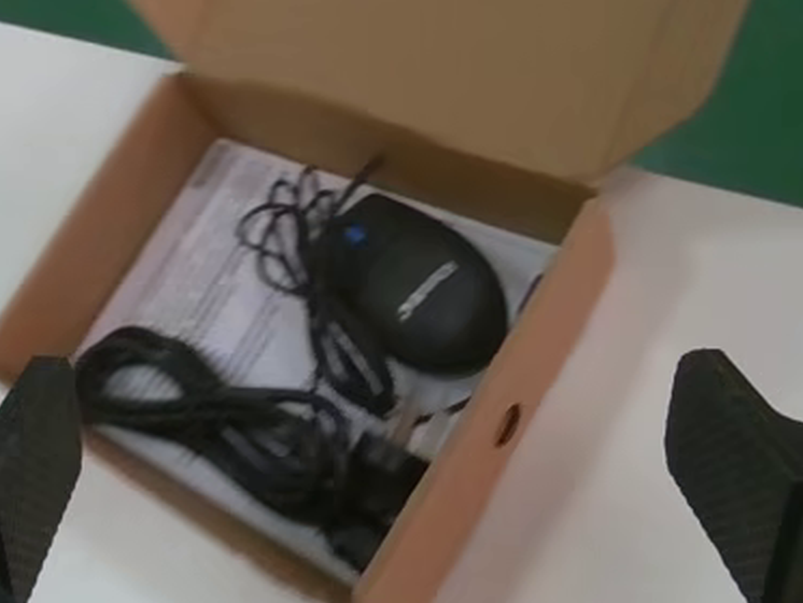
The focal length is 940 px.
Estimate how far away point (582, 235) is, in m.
0.356
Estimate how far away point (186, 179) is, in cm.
51.9
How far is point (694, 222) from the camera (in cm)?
39.2
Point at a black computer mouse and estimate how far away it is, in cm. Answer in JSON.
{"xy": [414, 281], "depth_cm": 39.4}
